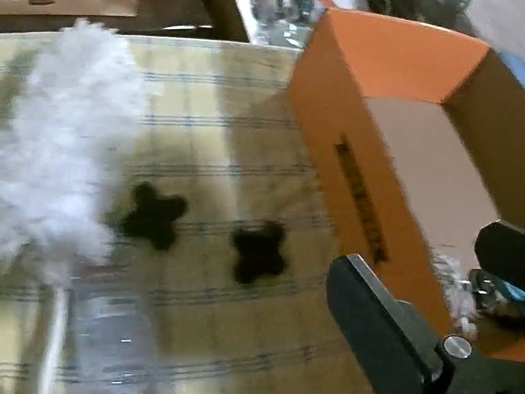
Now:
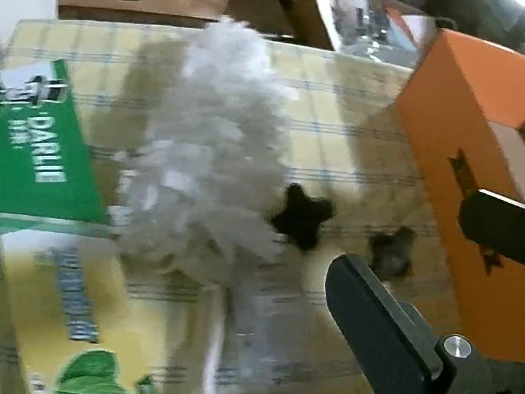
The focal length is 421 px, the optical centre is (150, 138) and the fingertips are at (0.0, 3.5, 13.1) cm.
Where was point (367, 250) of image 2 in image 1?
[232, 248]
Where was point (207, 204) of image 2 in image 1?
[35, 209]
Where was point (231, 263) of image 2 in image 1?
[66, 264]
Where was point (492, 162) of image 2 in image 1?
[370, 146]
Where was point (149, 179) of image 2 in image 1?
out of view
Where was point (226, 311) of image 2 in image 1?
[68, 311]
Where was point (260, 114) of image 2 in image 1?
[103, 116]
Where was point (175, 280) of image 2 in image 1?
[27, 281]
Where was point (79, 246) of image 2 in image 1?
out of view
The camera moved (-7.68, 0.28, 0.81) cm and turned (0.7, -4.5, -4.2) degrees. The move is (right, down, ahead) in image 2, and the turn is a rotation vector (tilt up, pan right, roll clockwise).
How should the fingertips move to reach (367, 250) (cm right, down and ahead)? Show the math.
Same point in image 1: (232, 248)
Lens distortion: too large to triangulate
Depth ≈ 25.7 cm
Right of the camera ≈ 15.1 cm
Down from the camera ≈ 7.8 cm
Offset = (right, down, depth) - fingertips = (15.1, 7.8, 25.7) - (0.0, 3.5, 13.1) = (15.1, 4.3, 12.6) cm
Is that point where the fingertips would close? no
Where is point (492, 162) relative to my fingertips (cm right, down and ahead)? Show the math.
Same point in image 1: (370, 146)
Lens distortion: too large to triangulate
Depth ≈ 21.4 cm
Right of the camera ≈ 23.1 cm
Down from the camera ≈ 1.7 cm
Offset = (right, down, depth) - fingertips = (23.1, 1.7, 21.4) - (0.0, 3.5, 13.1) = (23.1, -1.8, 8.3) cm
Is that point where the fingertips would close? no
